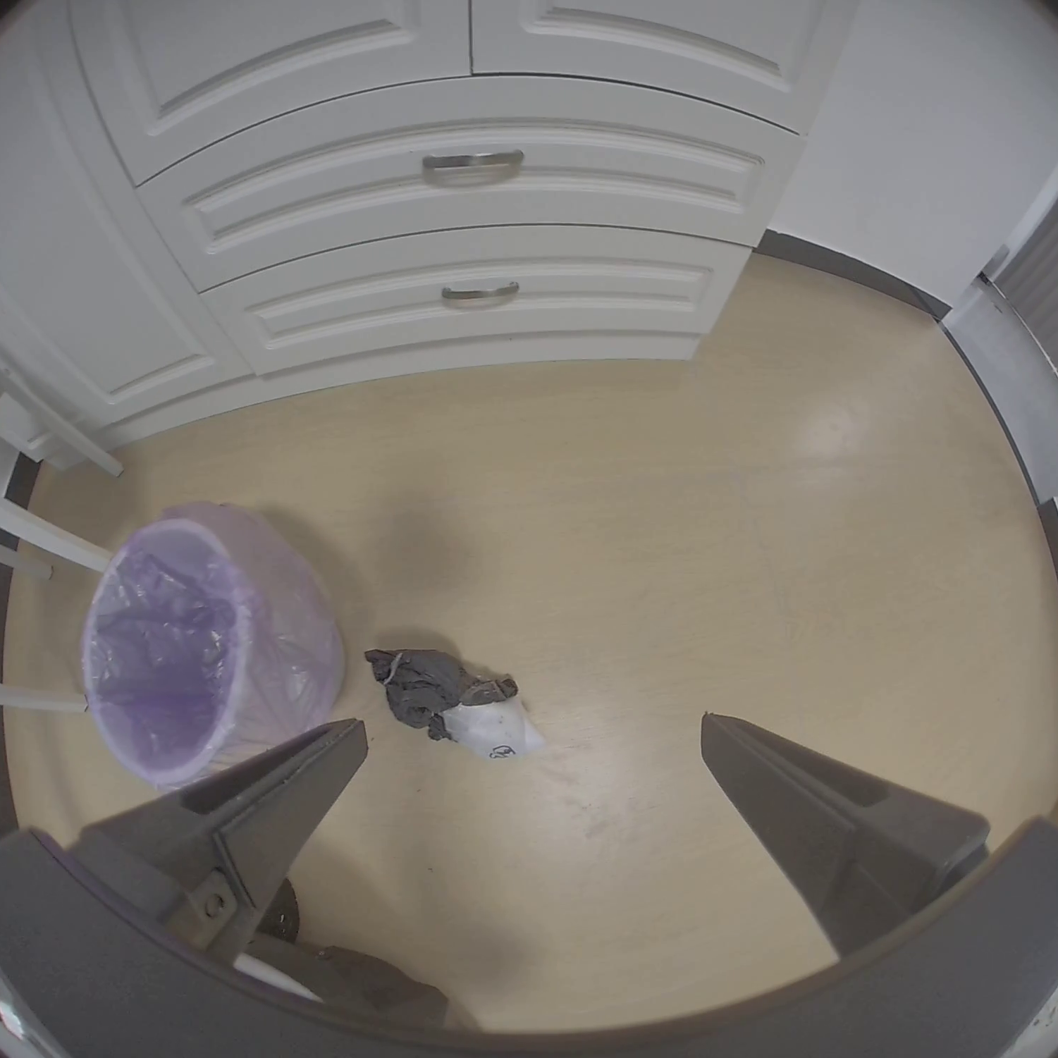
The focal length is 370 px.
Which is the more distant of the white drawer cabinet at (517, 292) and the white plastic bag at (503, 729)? The white drawer cabinet
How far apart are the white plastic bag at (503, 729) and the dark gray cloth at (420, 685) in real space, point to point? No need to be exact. About 10 cm
